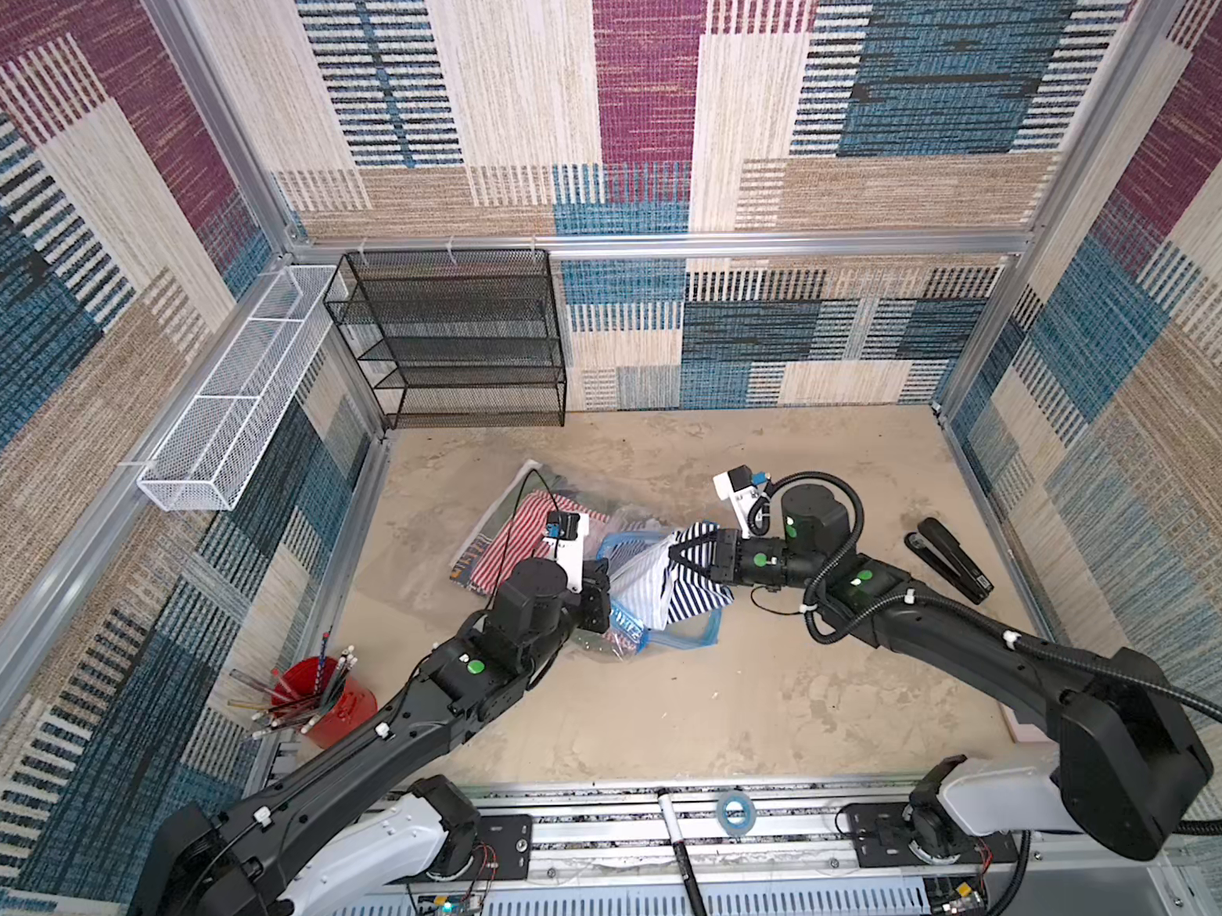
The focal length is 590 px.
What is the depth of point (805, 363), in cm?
119.2
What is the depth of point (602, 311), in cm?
108.6
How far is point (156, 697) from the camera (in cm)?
69.6
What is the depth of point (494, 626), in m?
0.587
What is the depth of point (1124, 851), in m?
0.439
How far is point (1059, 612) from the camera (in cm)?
95.2
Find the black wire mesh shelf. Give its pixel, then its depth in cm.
(432, 331), 110.2 cm
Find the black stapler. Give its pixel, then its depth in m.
(930, 541), 0.989 m
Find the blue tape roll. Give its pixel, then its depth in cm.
(736, 813), 78.4 cm
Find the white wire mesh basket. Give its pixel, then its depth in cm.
(208, 458), 71.7 cm
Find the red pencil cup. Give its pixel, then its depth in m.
(320, 696), 0.803 m
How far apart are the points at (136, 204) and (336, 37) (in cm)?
31.4
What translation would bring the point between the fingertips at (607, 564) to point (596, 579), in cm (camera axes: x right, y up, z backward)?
-0.7, -0.2, 9.9
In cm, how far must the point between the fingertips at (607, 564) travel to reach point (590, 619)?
10.4
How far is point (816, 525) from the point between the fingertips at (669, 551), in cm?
21.6
